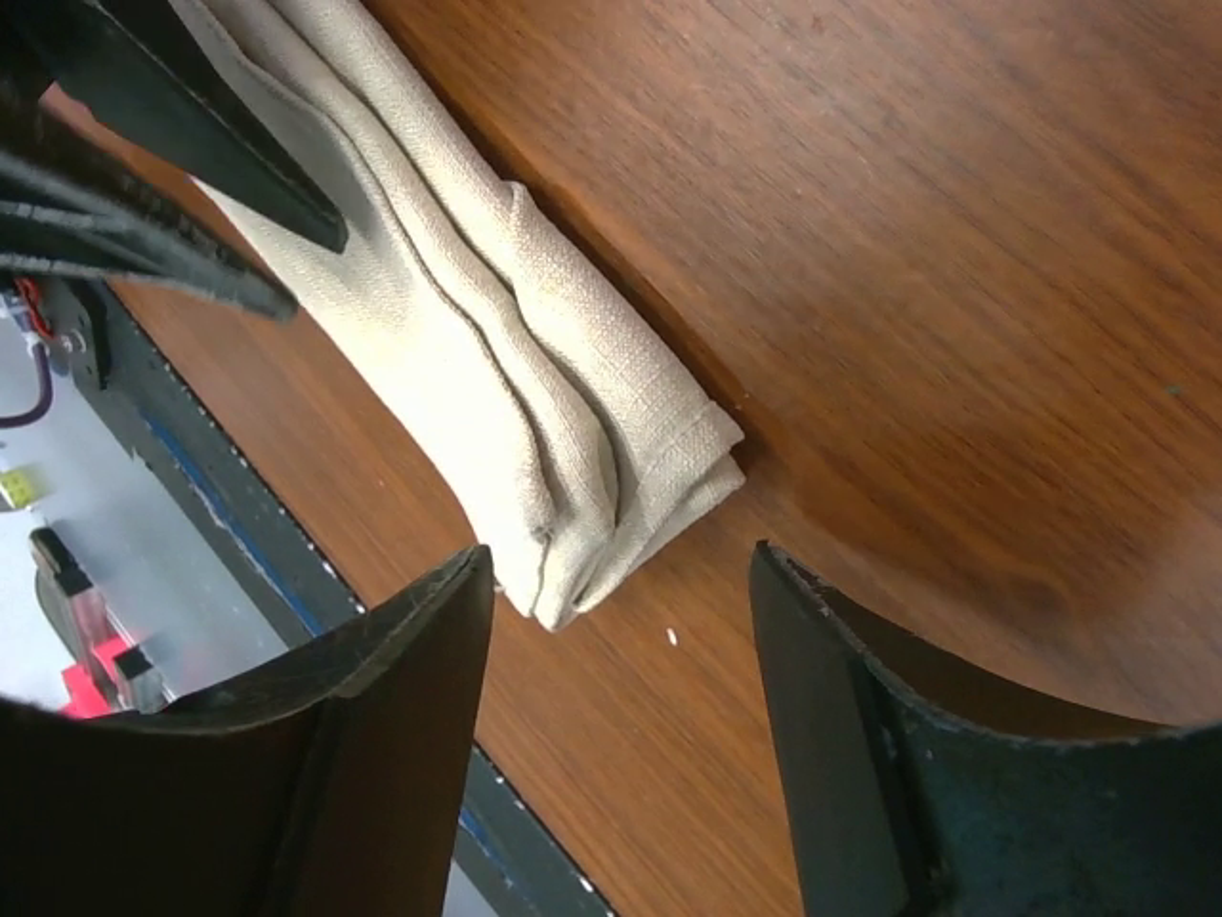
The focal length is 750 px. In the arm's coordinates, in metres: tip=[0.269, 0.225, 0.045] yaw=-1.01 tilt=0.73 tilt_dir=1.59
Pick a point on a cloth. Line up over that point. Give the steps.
Cloth: pixel (579, 447)
Where the gripper would land: (675, 517)
Offset right in the picture ≈ -0.019 m
Offset up in the picture ≈ 0.015 m
Picture right, in the arm's axes = (cos(yaw), sin(yaw)) = (cos(-1.01), sin(-1.01)) = (0.532, -0.847)
Picture up, in the arm's axes = (-sin(yaw), cos(yaw)) = (0.847, 0.532)
Move = offset right * picture right + offset up * picture up = -0.019 * (0.532, -0.847) + 0.015 * (0.847, 0.532) = (0.003, 0.024) m
Target = tip + move = (0.269, 0.225) + (0.003, 0.024) = (0.272, 0.249) m
Length of the move = sqrt(0.003^2 + 0.024^2) = 0.024 m
Lined up to begin with (within 0.02 m)? 0.024 >= 0.02, so no
